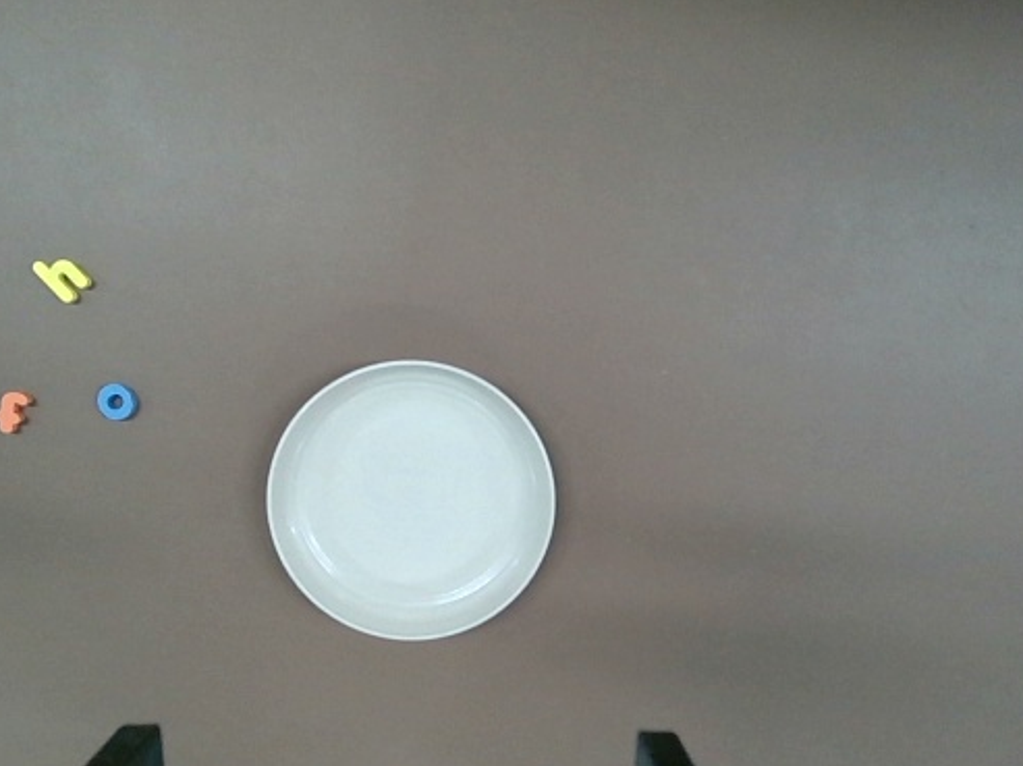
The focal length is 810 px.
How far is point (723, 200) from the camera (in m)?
0.539
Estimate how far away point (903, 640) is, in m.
0.596
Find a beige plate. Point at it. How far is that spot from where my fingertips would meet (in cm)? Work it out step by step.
Where the fingertips would meet: at (406, 748), depth ≈ 16.4 cm
Beige plate: at (413, 499), depth ≈ 57.1 cm
Ahead = object depth − fingertip depth = 57.1 − 16.4 = 40.7 cm
Right of the fingertips ≈ -2.2 cm
Down from the fingertips ≈ -2.9 cm
Distance = √(ahead² + right² + down²) = √(40.7² + (-2.2)² + (-2.9)²) = 40.9 cm
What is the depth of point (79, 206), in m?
0.542
